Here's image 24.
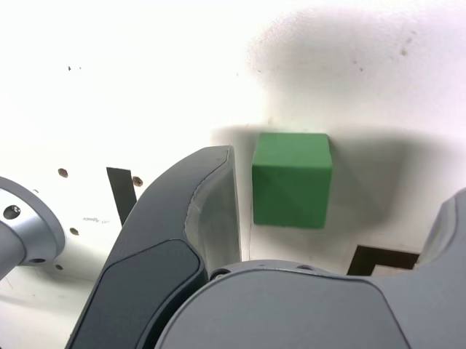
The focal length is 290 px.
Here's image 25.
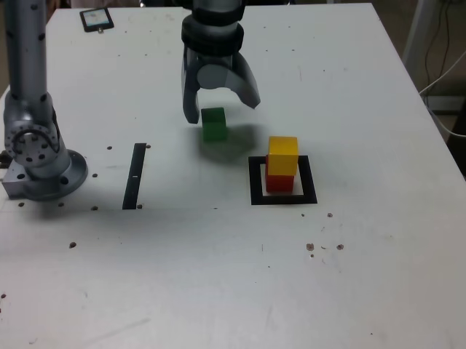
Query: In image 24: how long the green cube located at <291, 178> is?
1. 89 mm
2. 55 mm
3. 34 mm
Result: 2. 55 mm
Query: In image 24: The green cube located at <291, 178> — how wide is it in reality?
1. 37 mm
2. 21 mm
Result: 1. 37 mm
